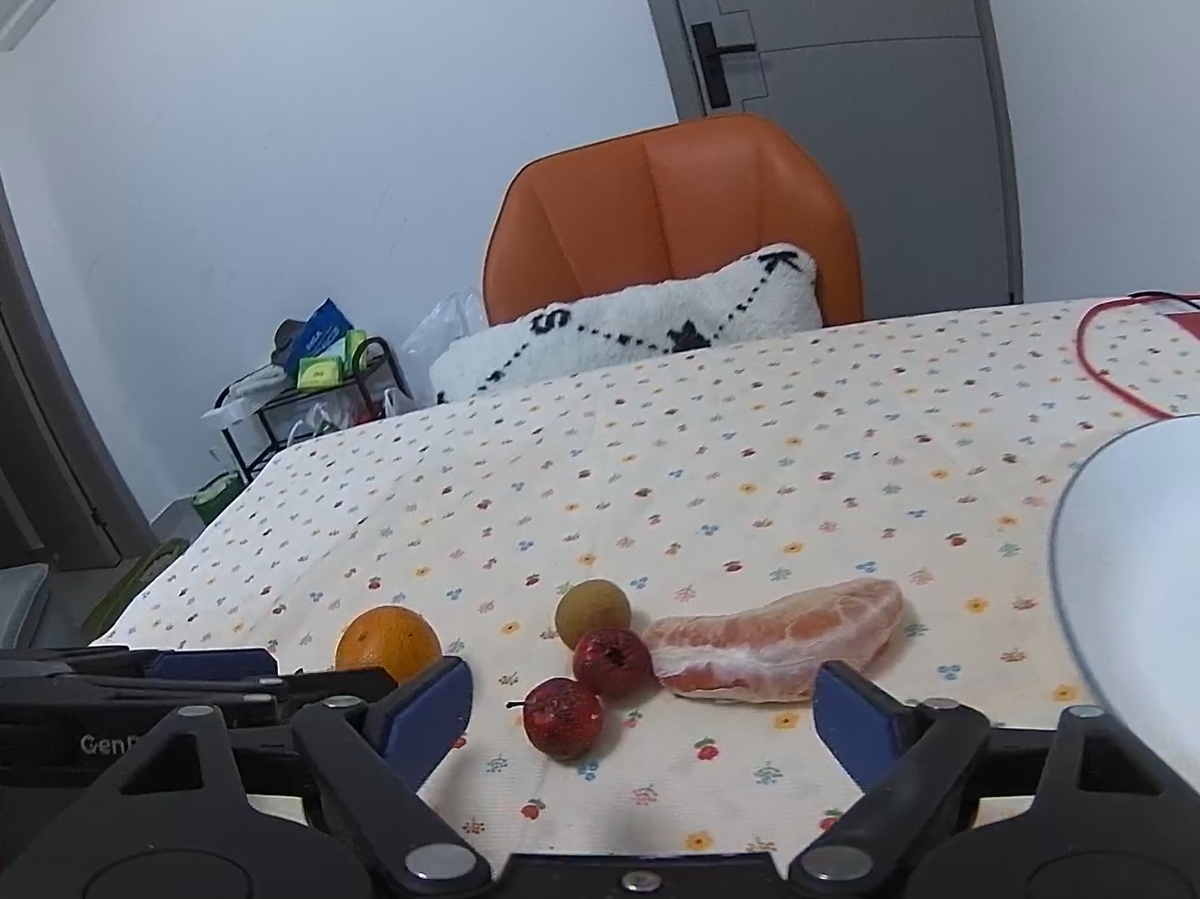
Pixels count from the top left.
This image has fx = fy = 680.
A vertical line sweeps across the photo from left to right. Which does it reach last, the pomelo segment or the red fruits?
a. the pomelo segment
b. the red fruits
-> a
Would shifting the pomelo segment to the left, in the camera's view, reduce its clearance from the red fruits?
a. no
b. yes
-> b
